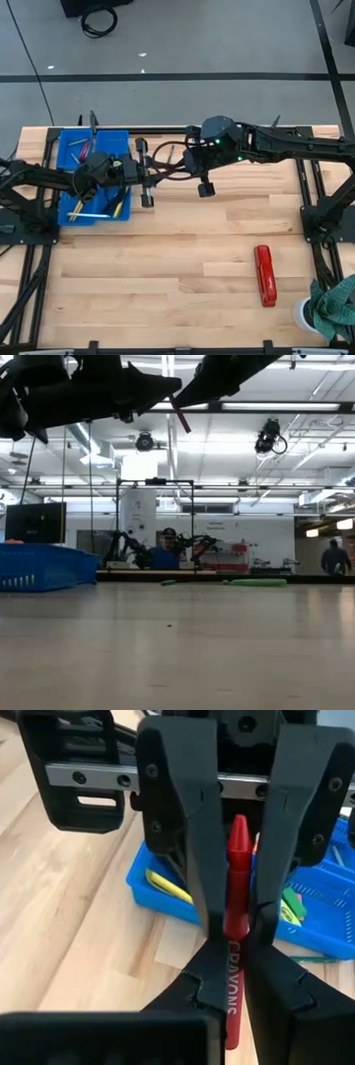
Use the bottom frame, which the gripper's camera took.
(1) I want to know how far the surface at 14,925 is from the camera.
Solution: approximately 36.5cm
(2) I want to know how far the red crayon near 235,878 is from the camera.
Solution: approximately 10.2cm
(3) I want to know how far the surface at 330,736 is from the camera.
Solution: approximately 11.2cm
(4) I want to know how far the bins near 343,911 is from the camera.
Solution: approximately 47.9cm
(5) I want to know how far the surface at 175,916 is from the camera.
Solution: approximately 41.0cm
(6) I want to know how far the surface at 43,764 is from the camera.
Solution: approximately 14.4cm
